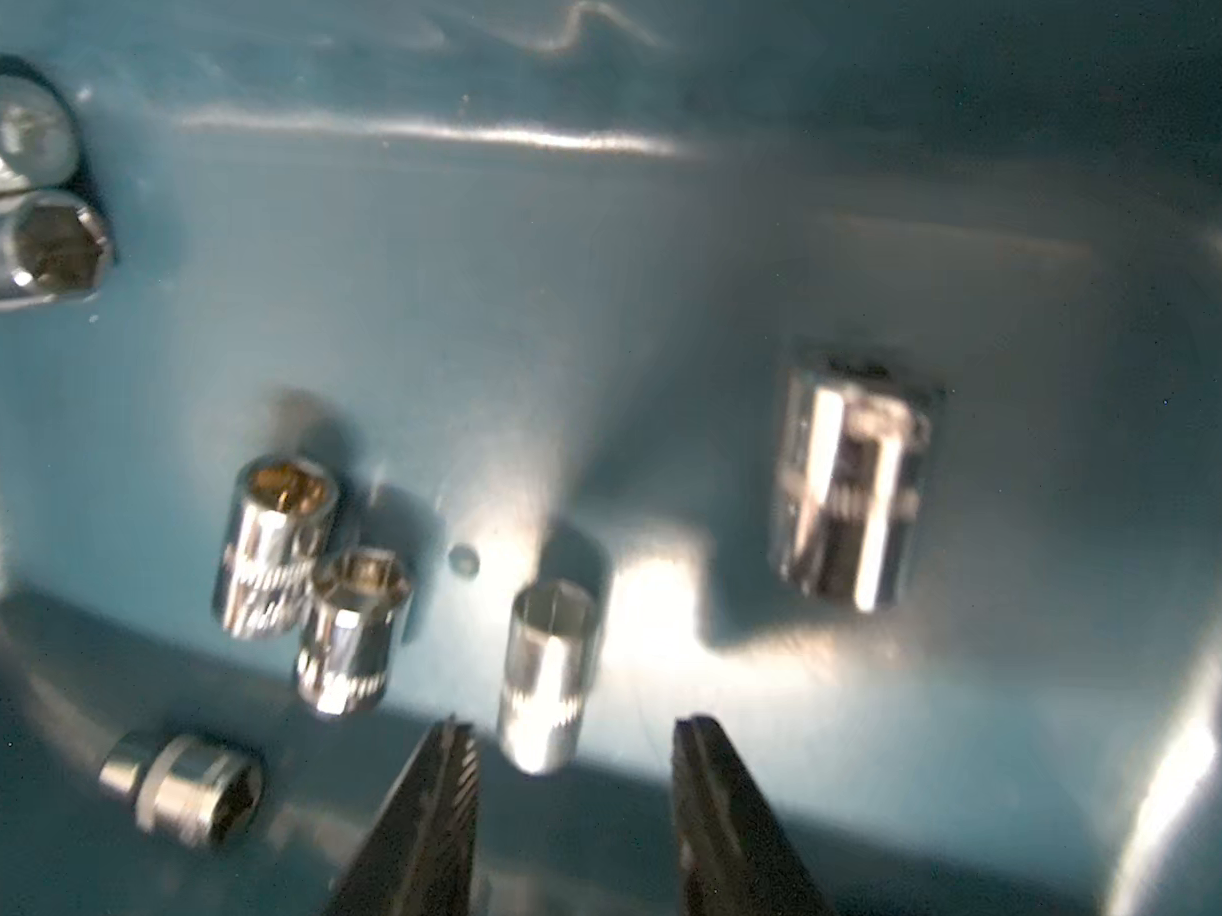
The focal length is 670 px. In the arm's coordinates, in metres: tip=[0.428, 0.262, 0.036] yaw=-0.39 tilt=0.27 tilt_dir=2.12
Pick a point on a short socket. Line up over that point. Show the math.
Short socket: at (274, 537)
Going straight down, the gripper lands at: (616, 673)
Gap right in the image ≈ -0.053 m
Gap up in the image ≈ 0.024 m
Image right, in the arm's axes = (cos(yaw), sin(yaw)) = (cos(-0.39), sin(-0.39)) = (0.925, -0.380)
Image up, in the arm's axes = (-sin(yaw), cos(yaw)) = (0.380, 0.925)
Move = gap right × image right + gap up × image up = -0.053 × (0.925, -0.380) + 0.024 × (0.380, 0.925) = (-0.040, 0.042) m
Target = tip + move = (0.428, 0.262) + (-0.040, 0.042) = (0.388, 0.304) m
Distance to move = √((-0.040)² + 0.042²) = 0.058 m
Lined up already (within 0.02 m)? 0.058 ≥ 0.02, so no
